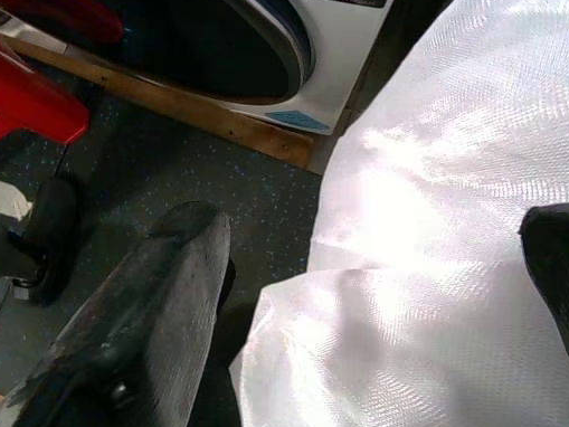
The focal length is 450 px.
<question>Would the white plastic sheet at column 484, row 155 be more than 30 cm from the camera in this shot? Yes or no?</question>
<answer>No.</answer>
<question>How much greater is the camera distance to the spot at pixel column 276, row 16 than to the spot at pixel column 519, row 159?</question>
<answer>17.5 cm.</answer>
<question>Out of the spot at pixel column 300, row 236 and the spot at pixel column 547, row 280, which is closer in?</question>
<answer>The spot at pixel column 547, row 280.</answer>
<question>Tell me which of the spot at pixel column 180, row 173 and the spot at pixel column 219, row 268 sits nearer to the lens.</question>
<answer>The spot at pixel column 219, row 268.</answer>
<question>Estimate, in the real 3D scene, the distance from the spot at pixel column 276, row 16 to the white plastic sheet at column 484, row 155.</question>
<answer>20.5 cm.</answer>
<question>How far is the spot at pixel column 246, row 170 from me, looking through this camera?</question>
<answer>70.8 cm.</answer>
